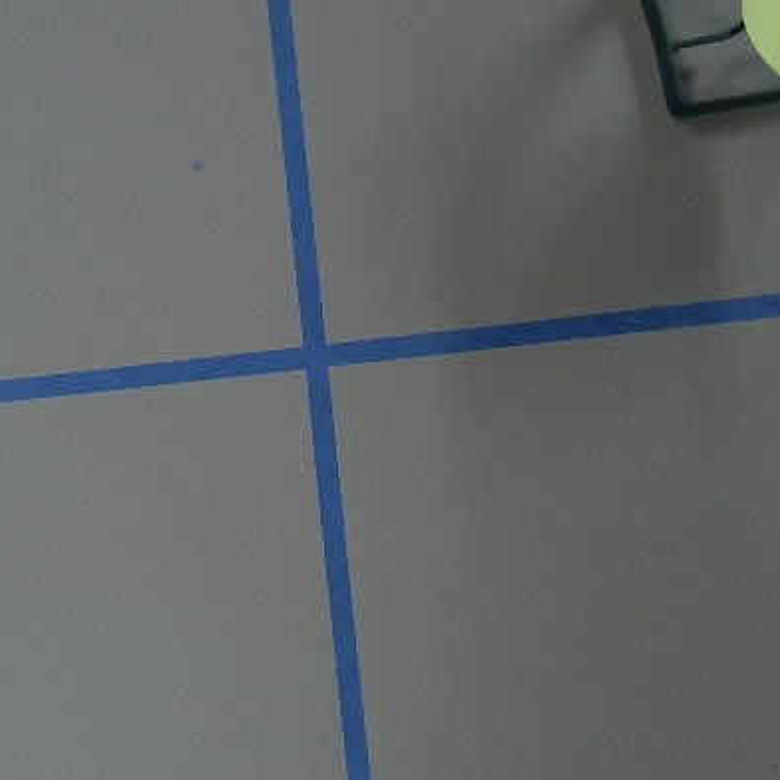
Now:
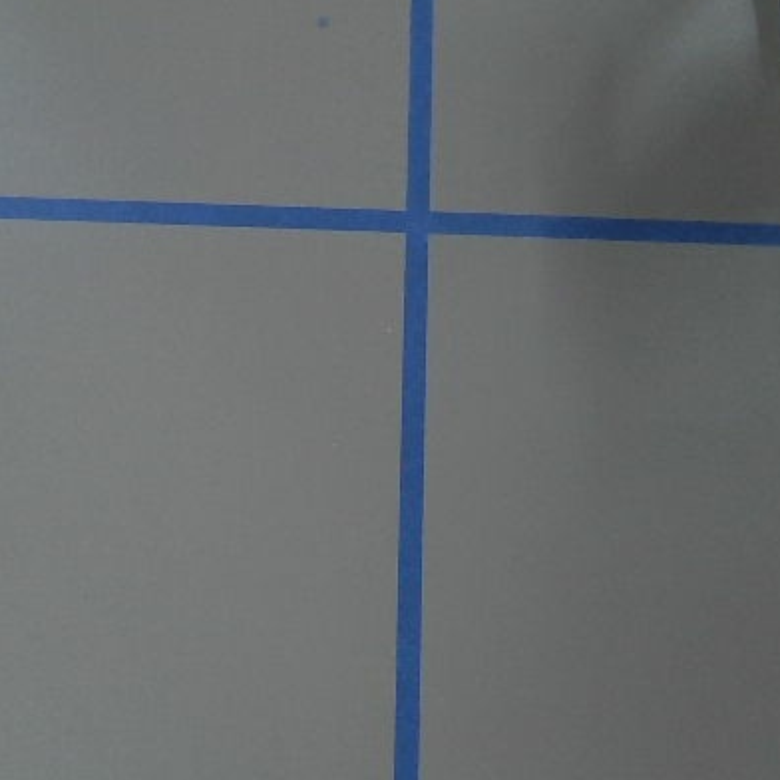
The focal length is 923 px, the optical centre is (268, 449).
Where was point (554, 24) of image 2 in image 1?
[427, 131]
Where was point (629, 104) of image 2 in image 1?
[512, 203]
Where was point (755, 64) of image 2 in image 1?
[637, 139]
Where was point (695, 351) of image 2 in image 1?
[605, 446]
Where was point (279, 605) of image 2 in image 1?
[235, 744]
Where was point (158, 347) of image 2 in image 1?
[86, 515]
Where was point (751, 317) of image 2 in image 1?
[658, 404]
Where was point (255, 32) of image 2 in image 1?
[132, 187]
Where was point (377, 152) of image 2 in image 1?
[267, 291]
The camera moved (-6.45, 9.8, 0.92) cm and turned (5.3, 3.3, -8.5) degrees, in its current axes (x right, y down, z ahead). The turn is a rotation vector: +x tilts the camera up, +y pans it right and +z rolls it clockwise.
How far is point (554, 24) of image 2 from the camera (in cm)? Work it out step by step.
Same point in image 1: (427, 131)
Lens distortion: small
Without the rotation = (427, 131) rotated by (-5.3, -3.3, 8.5) degrees = (407, 248)
Disparity in y = 248 − 24 = 224 px
Pixels from centre = 248 − 449 = -201 px
Depth = (focal length × move down − pixels from centre × move ahead) ÷ disparity = (923 × 9.8 − (-201) × 0.92) ÷ 224 = (9045.4 − (-184.92)) ÷ 224 = 9230.32 ÷ 224 = 41.2 cm
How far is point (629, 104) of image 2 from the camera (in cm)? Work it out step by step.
Same point in image 1: (512, 203)
Lens distortion: small
Without the rotation = (512, 203) rotated by (-5.3, -3.3, 8.5) degrees = (478, 328)
Disparity in y = 328 − 104 = 224 px
Pixels from centre = 328 − 449 = -121 px
Depth = (focal length × move down − pixels from centre × move ahead) ÷ disparity = (923 × 9.8 − (-121) × 0.92) ÷ 224 = (9045.4 − (-111.32)) ÷ 224 = 9156.72 ÷ 224 = 40.9 cm
